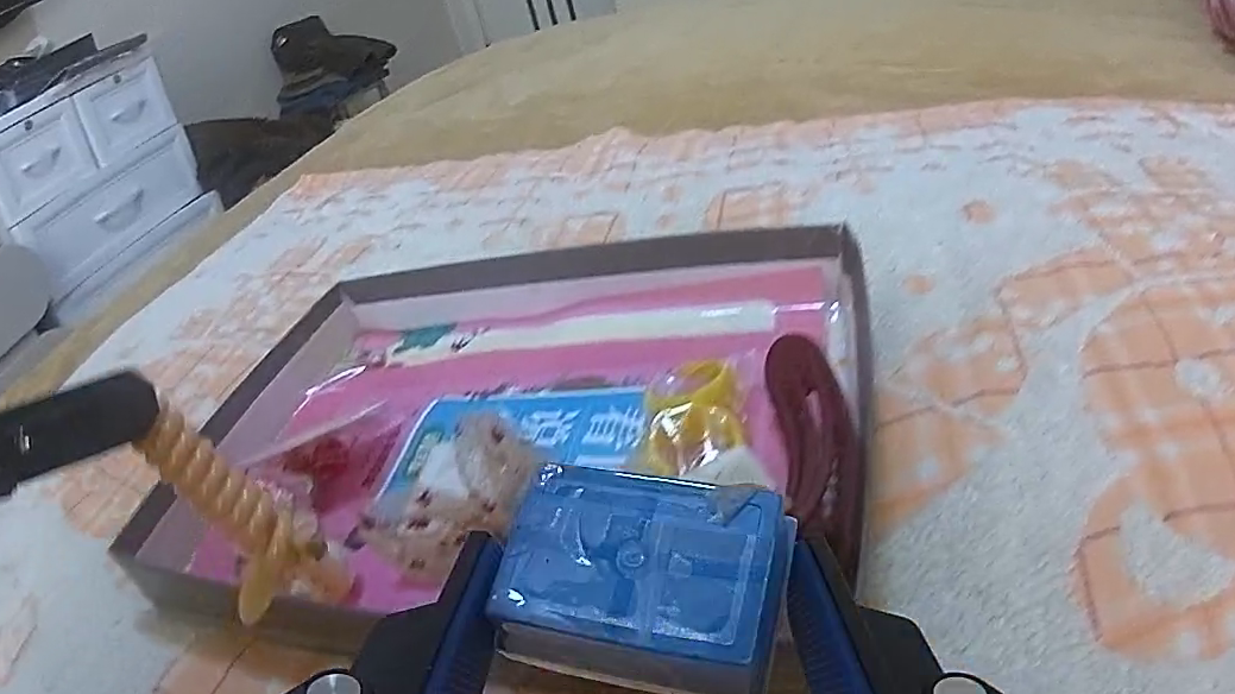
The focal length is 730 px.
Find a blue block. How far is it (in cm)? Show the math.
Position in the image: (636, 580)
Edges: (505, 550), (782, 603)
Apparent span = sqrt((782 - 505)^2 + (603 - 550)^2) = 282 px
Real span ≈ 4.2 cm
Distance from the camera = focal length * real span / apparent span = 730 * 4.2 / 282 = 10.9 cm
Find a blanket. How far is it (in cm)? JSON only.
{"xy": [1203, 430], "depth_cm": 21.5}
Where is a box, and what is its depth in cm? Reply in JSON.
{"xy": [504, 291], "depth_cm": 39.6}
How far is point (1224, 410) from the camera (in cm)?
21.9
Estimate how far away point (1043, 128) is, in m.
0.478
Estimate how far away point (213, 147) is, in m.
1.536
